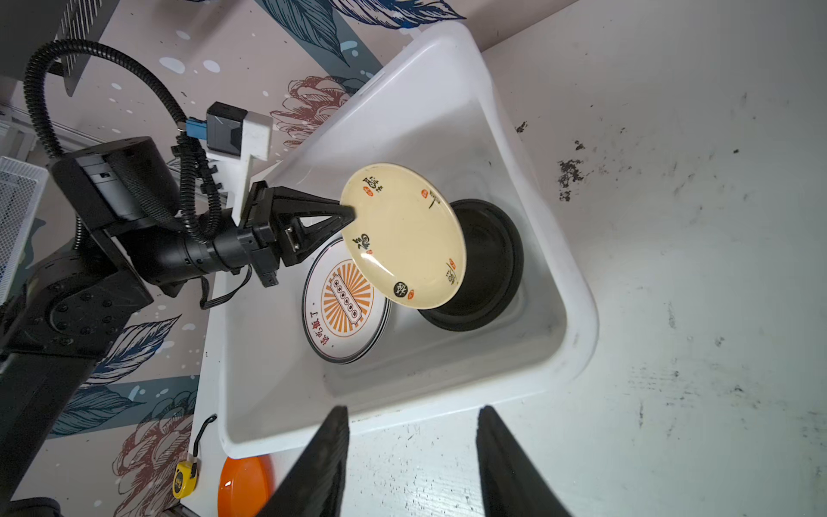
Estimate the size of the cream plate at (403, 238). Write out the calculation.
Real span: about 14.9 cm
Opposite edges: (359, 169), (447, 301)
Apparent span = sqrt((447 - 359)^2 + (301 - 169)^2) = 159 px
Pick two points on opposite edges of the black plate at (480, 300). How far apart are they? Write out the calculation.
Real span: about 14.3 cm
Opposite edges: (459, 330), (496, 206)
Apparent span = sqrt((496 - 459)^2 + (330 - 206)^2) = 129 px
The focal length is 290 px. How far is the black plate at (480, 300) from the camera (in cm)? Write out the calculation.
Distance from the camera = focal length * real span / apparent span = 290 * 14.3 / 129 = 32.1 cm
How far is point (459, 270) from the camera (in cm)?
27.4
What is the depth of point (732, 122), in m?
0.261
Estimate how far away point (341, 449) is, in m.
0.085
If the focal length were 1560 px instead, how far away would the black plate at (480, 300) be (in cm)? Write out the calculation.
Distance from the camera = focal length * real span / apparent span = 1560 * 14.3 / 129 = 172.9 cm
